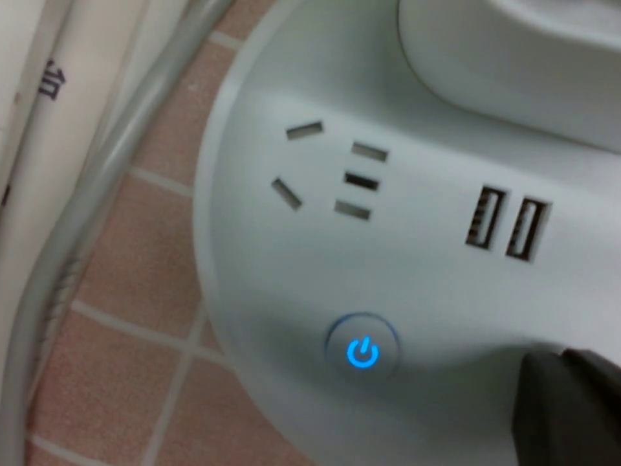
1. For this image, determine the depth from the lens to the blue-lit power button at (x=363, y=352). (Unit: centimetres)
12.4 cm
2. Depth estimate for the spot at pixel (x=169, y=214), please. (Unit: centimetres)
15.8 cm
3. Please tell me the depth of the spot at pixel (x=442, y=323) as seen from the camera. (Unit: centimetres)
12.2 cm
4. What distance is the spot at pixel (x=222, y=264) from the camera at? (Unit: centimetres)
12.9 cm
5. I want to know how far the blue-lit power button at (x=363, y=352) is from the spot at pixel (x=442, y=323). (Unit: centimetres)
1.8 cm
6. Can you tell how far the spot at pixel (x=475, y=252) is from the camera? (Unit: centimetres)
12.1 cm
